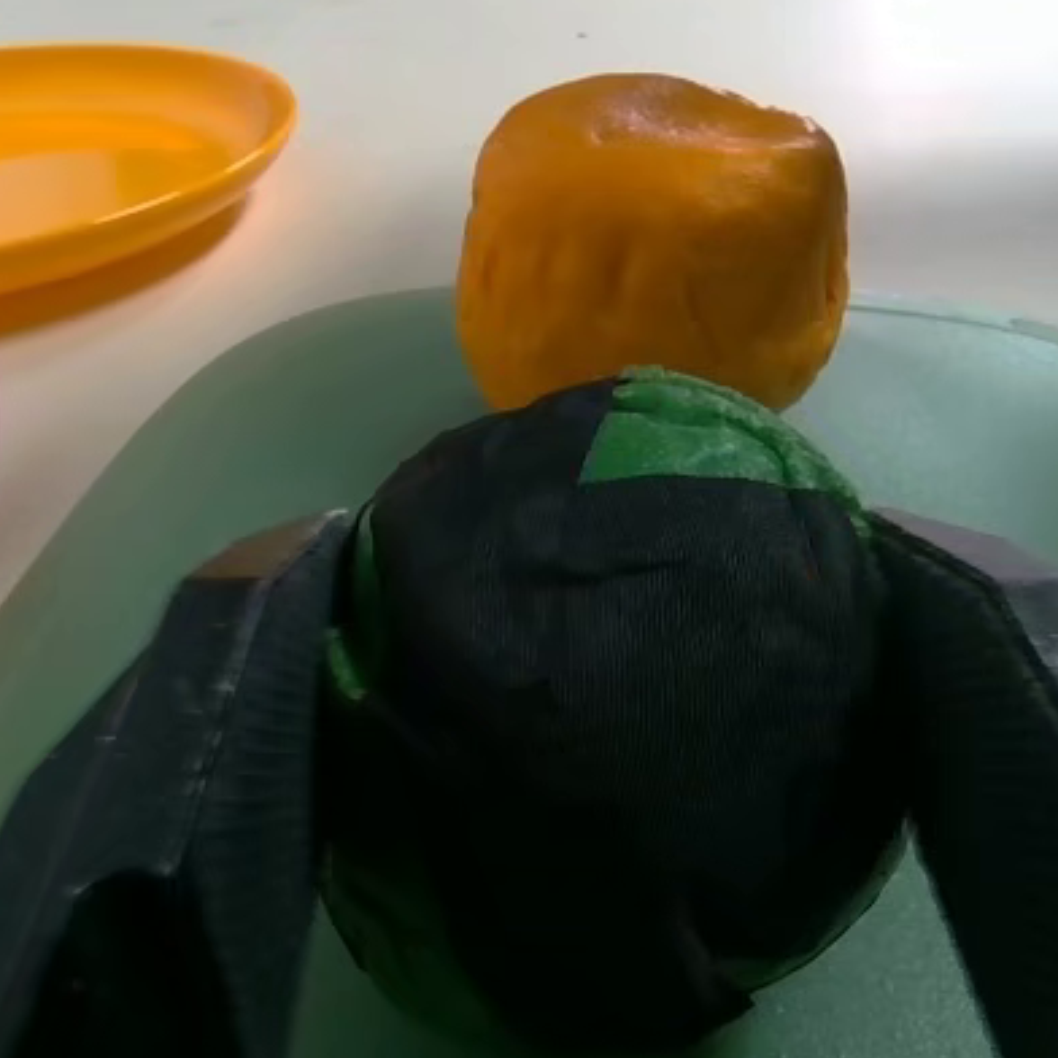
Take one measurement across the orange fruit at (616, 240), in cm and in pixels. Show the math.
Real size ~ 6.1 cm
Edges: (465, 240), (846, 240)
Apparent size = 846 - 465 = 381 px
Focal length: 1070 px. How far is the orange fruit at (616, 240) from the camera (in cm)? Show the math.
Depth = focal length * real size / apparent size = 1070 * 6.1 / 381 = 17.1 cm
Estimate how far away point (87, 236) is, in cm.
24.1
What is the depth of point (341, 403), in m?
0.206
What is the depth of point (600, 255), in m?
0.159
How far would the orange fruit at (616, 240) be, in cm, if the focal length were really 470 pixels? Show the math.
Depth = focal length * real size / apparent size = 470 * 6.1 / 381 = 7.5 cm
